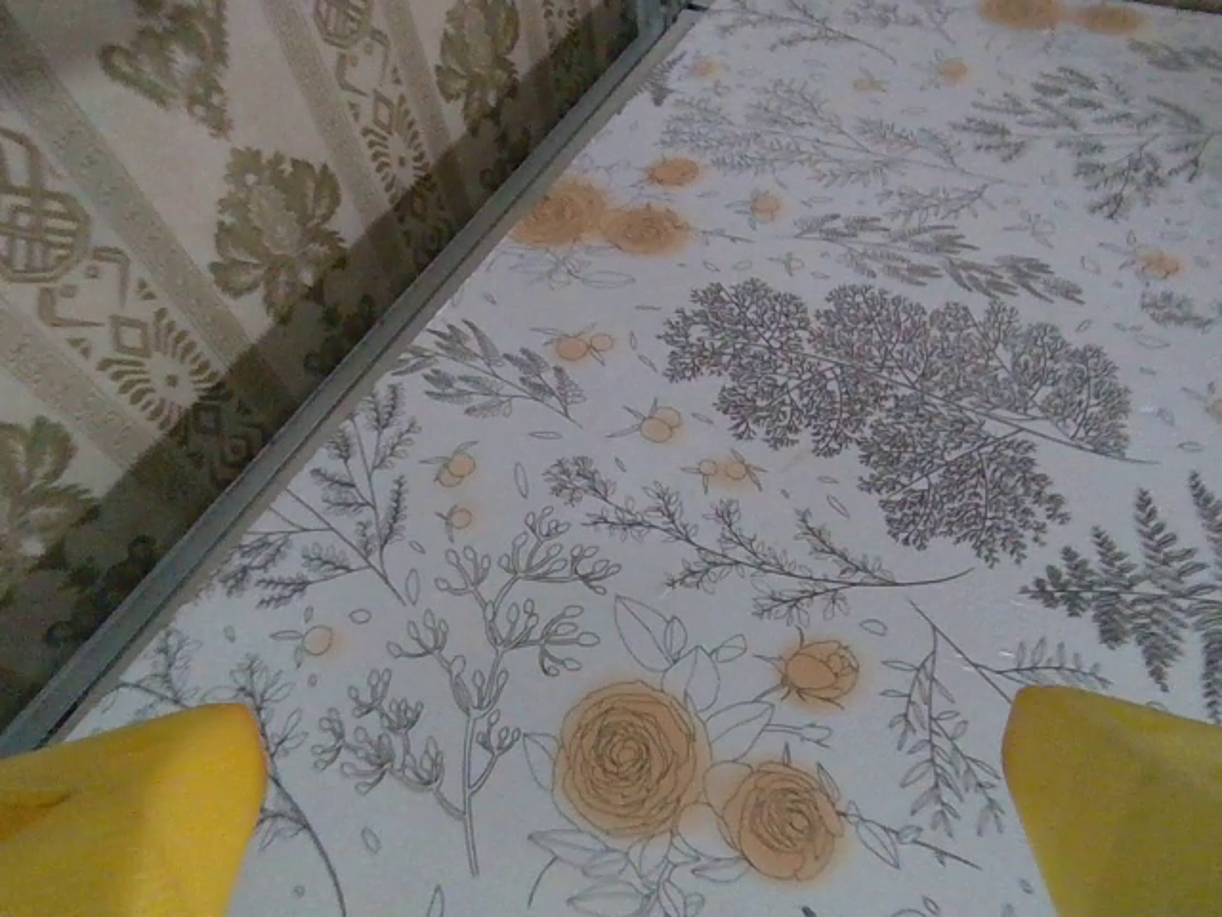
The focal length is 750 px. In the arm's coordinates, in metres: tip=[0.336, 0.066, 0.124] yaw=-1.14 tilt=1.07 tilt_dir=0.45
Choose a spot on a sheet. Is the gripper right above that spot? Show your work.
Sheet: pixel (804, 444)
Where the gripper would land: (654, 855)
Gap right in the image: about 0.054 m
Gap up in the image: about 0.119 m
Image right, in the arm's axes = (cos(yaw), sin(yaw)) = (cos(-1.14), sin(-1.14)) = (0.418, -0.909)
Image up, in the arm's axes = (-sin(yaw), cos(yaw)) = (0.909, 0.418)
Move = gap right * image right + gap up * image up = 0.054 * (0.418, -0.909) + 0.119 * (0.909, 0.418) = (0.131, 0.001) m
New position = tip + move = (0.336, 0.066) + (0.131, 0.001) = (0.467, 0.067) m
Distance to move = sqrt(0.131^2 + 0.001^2) = 0.131 m
Lined up (within 0.02 m)? 0.131 >= 0.02, so no
